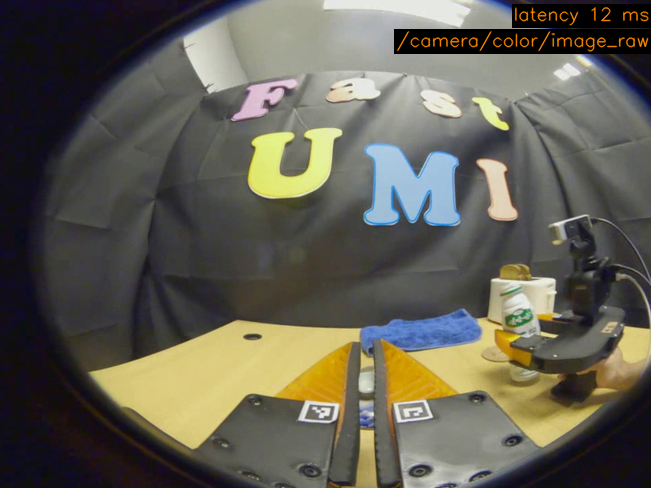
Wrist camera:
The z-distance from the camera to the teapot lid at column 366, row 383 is 7.1 cm.
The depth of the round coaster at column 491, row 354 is 31.9 cm.
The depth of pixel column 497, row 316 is 50.7 cm.
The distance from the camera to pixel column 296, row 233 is 69.1 cm.
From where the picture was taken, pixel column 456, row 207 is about 65.7 cm away.
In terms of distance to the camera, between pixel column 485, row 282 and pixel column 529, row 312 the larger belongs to pixel column 485, row 282.
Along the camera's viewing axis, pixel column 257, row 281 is 68.5 cm out.
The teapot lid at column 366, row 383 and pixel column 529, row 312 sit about 28.8 cm from each other.
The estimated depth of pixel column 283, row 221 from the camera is 69.1 cm.
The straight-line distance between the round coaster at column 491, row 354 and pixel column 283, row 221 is 73.4 cm.
